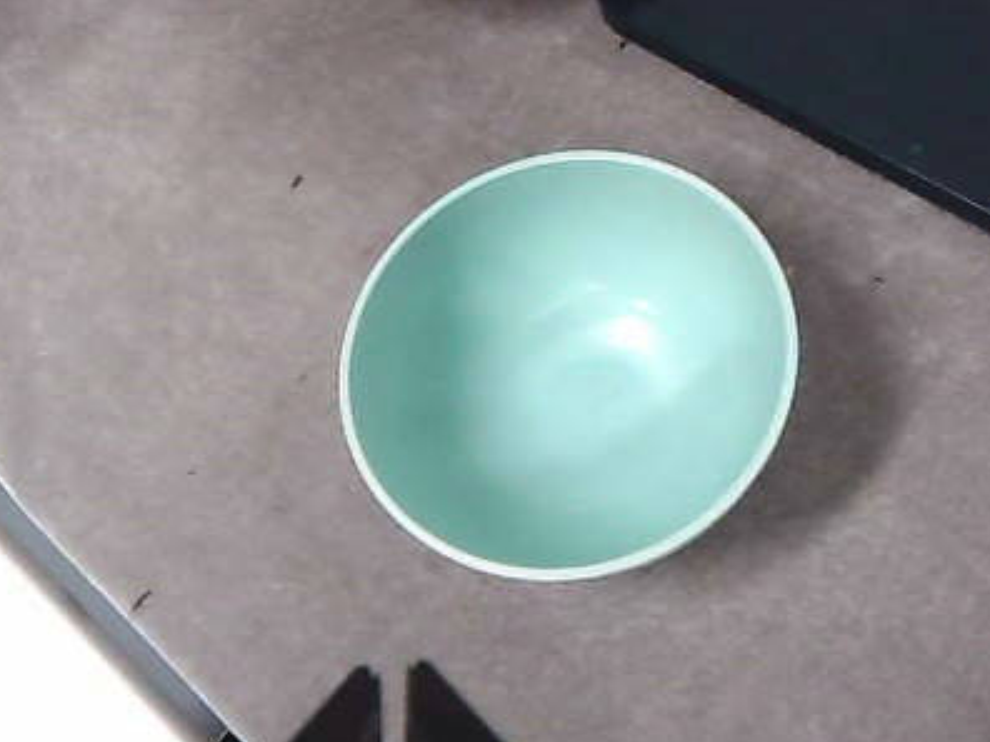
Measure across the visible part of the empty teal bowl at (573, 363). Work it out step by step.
Actual size: about 11.7 cm
Edges: (341, 366), (798, 366)
Apparent size = 798 - 341 = 457 px
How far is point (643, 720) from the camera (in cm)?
31.0
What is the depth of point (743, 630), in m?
0.310
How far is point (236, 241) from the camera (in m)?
0.407
